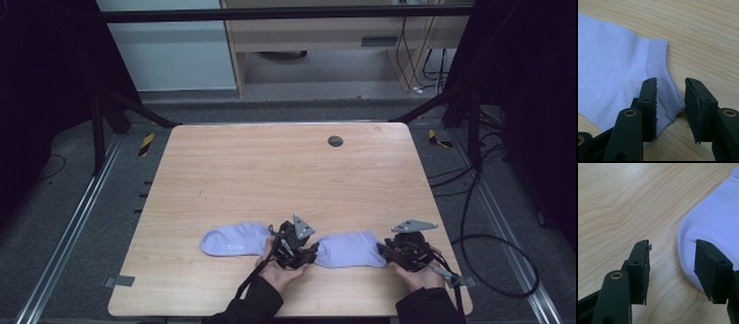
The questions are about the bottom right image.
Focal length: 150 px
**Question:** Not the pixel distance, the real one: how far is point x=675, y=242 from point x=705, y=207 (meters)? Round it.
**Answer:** About 0.06 meters apart.

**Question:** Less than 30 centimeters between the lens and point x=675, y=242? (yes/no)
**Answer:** Yes.

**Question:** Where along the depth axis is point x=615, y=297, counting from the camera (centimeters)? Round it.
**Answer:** Estimated at 6 centimeters.

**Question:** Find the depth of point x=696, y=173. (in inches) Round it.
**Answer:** Approximately 7 inches.

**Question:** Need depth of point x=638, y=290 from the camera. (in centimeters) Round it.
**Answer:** The depth is 8 centimeters.

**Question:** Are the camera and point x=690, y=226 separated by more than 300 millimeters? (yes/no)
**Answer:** No.

